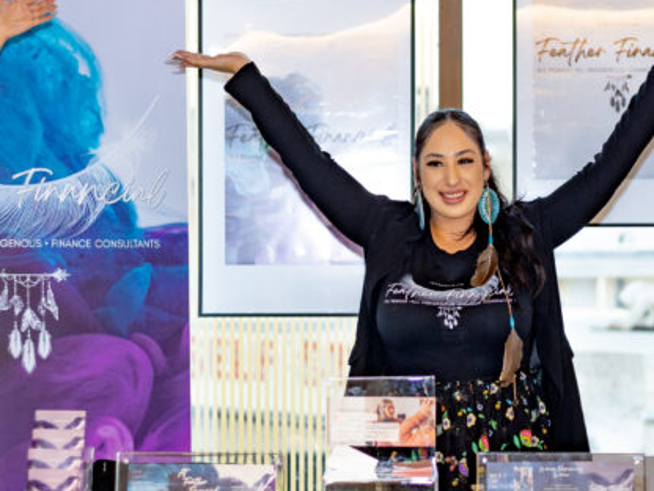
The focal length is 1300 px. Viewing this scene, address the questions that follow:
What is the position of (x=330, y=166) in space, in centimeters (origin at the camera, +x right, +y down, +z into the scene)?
(1, -19, 322)

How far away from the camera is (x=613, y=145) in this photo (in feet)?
10.3

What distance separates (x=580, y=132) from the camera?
385 cm

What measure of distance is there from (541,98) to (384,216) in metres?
0.99

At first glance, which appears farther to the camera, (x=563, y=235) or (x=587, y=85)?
(x=587, y=85)

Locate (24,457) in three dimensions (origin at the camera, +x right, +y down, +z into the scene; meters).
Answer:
(-0.84, 0.59, 3.74)

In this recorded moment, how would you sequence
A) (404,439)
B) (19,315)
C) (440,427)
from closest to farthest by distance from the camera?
1. (404,439)
2. (440,427)
3. (19,315)

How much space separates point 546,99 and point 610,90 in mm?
194

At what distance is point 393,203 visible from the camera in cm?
314

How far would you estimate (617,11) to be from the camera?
3830mm

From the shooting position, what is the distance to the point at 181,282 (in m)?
3.81

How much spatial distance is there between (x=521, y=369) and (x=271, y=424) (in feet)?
4.19

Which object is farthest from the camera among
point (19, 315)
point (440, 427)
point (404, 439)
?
point (19, 315)

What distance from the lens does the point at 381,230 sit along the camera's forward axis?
10.1 feet

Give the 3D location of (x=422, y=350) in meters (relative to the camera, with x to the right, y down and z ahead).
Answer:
(0.21, 0.23, 2.89)

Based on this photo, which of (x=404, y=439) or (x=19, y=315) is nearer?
(x=404, y=439)

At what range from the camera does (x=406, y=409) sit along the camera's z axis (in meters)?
2.38

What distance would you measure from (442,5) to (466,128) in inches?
45.1

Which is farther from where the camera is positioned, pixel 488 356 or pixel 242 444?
pixel 242 444

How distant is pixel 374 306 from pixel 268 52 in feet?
4.05

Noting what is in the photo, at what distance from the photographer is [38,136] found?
3.79 meters

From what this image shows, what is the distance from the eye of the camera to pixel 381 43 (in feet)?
13.0

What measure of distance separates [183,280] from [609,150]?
1.32 metres
